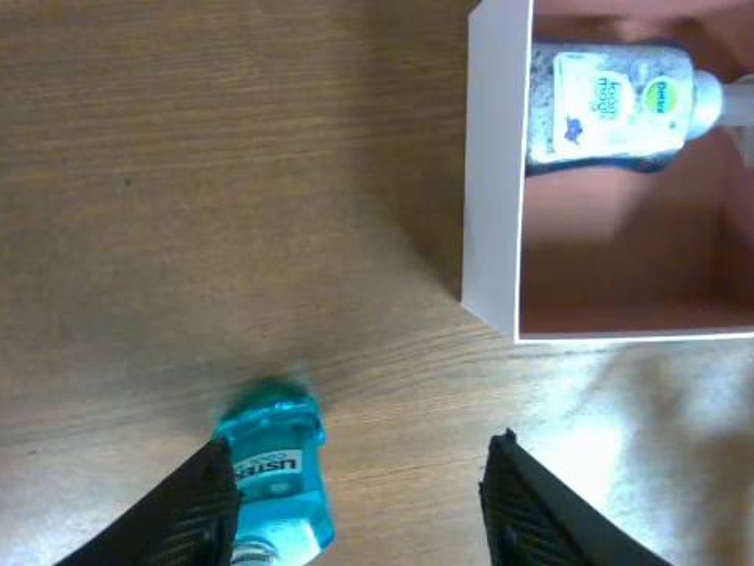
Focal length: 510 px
Is the statement 'the bottle at (622, 102) is to the left of the gripper, as the camera sees it' true or false?
false
Relative to the bottle at (622, 102), is a rightward gripper move in the camera view a move away from or toward it?
toward
Using clock directions with 12 straight ahead, is the soap box at (693, 250) nearer 9 o'clock or 3 o'clock for someone in front of the camera facing it?
9 o'clock
